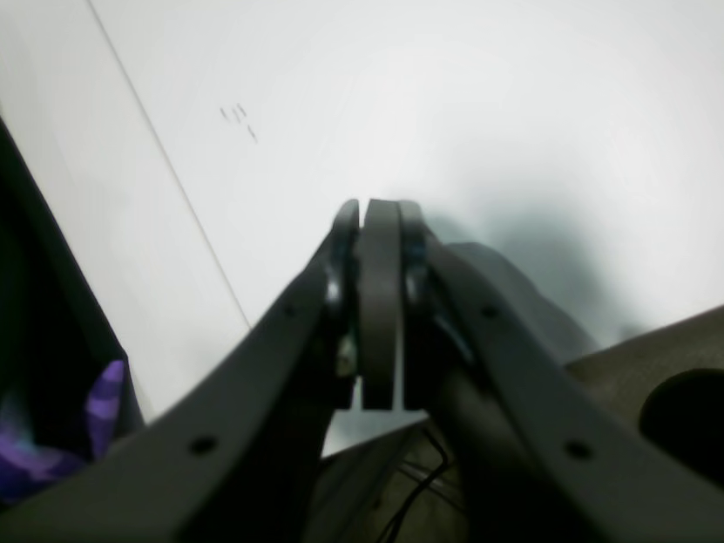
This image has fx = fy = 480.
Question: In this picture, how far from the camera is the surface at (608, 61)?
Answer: 5.0 inches.

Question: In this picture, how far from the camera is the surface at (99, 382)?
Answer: 8.3 inches.

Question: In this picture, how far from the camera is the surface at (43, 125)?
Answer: 8.2 inches.

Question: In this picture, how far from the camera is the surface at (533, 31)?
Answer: 5.2 inches.

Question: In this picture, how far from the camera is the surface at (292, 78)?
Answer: 6.4 inches.

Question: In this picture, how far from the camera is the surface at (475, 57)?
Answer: 5.5 inches.

